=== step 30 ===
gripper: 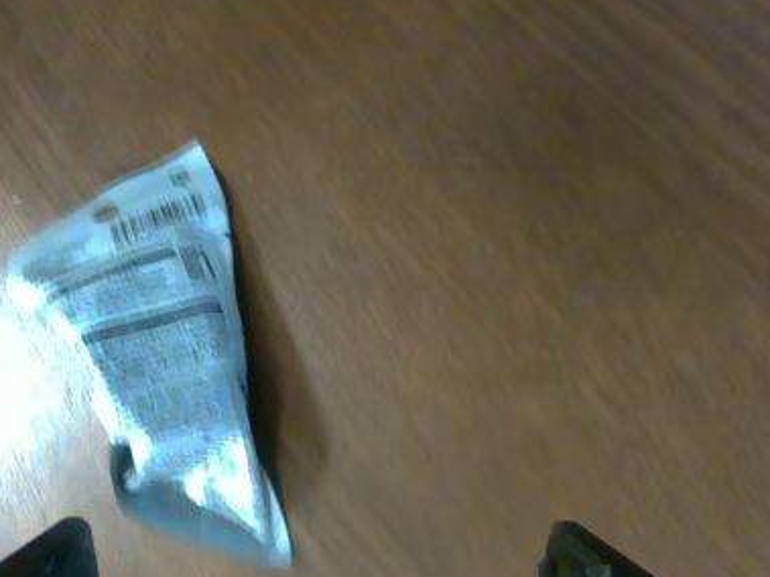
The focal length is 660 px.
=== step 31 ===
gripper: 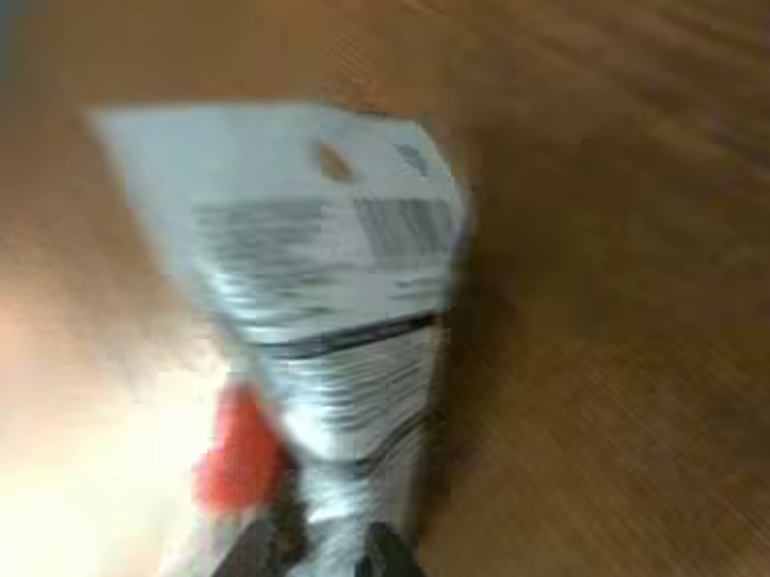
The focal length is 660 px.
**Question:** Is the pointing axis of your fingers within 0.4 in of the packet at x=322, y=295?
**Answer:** no

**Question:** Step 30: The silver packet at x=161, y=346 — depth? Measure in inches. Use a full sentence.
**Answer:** From the lens, the silver packet at x=161, y=346 is about 7.8 in away.

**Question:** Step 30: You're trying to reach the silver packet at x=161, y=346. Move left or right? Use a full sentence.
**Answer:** In the photo, the silver packet at x=161, y=346 is found to the left of the gripper.

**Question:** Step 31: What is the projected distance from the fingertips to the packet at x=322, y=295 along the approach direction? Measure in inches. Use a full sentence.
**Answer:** For the fingertips to be even with the packet at x=322, y=295, the arm must advance 1.3 in.

